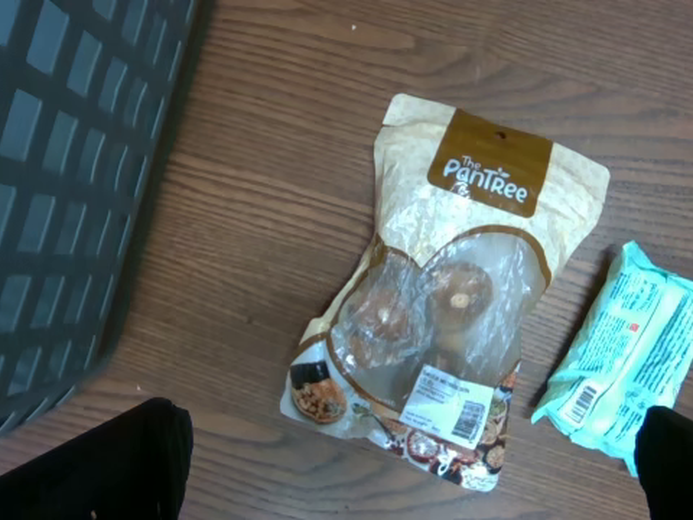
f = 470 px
- lateral gap from the gripper to the Pantree pouch at 488,195: right by 4.8 cm
- Own-frame vertical TCP shift toward the grey basket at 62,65: up
- approach-axis distance from the gripper tips to the Pantree pouch at 488,195: 20.2 cm
